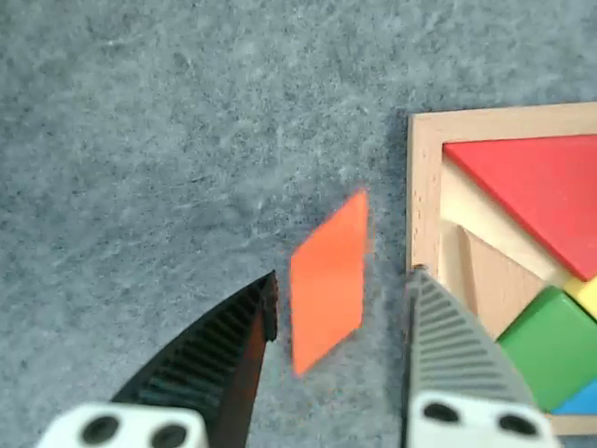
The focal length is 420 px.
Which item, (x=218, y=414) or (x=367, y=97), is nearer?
(x=218, y=414)

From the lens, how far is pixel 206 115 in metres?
0.14

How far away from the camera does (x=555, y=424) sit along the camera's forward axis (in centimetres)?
15.7

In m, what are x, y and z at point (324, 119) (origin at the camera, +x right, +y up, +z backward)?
(0.009, 0.036, -0.142)

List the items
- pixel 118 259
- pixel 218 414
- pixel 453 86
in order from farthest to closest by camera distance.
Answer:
pixel 118 259 > pixel 453 86 > pixel 218 414

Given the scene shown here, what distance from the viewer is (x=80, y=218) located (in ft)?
0.51

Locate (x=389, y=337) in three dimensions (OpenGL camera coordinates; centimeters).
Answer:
(3.5, -4.3, -16.2)

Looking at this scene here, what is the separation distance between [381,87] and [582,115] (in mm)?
61

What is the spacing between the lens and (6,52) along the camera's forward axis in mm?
142

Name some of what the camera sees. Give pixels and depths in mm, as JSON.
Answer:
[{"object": "tray", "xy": [423, 197], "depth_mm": 139}, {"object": "orange parallelogram", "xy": [326, 290], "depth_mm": 154}]

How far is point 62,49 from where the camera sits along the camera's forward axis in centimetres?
14.1

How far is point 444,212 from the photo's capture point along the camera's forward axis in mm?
144

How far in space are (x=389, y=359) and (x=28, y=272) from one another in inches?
5.66

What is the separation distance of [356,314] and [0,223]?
13.8 centimetres

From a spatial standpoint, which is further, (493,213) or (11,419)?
(11,419)

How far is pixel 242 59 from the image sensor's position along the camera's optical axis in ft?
0.45

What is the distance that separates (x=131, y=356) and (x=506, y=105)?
167mm

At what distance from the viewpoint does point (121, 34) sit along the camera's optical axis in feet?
0.46
